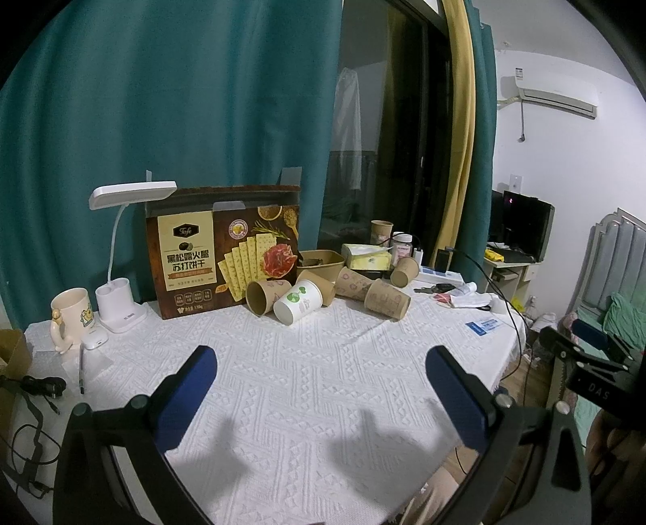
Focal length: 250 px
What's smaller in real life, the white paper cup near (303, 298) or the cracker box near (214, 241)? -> white paper cup
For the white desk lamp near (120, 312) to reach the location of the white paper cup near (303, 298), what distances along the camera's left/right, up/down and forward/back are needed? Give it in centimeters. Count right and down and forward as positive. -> (38.6, -3.3, 9.4)
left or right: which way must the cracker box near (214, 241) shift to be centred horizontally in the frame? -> right
